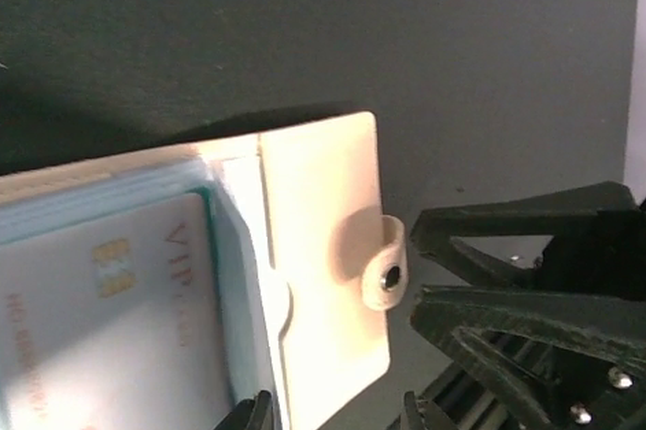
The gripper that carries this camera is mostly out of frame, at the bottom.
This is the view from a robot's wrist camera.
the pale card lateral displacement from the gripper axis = 2 in to the left.
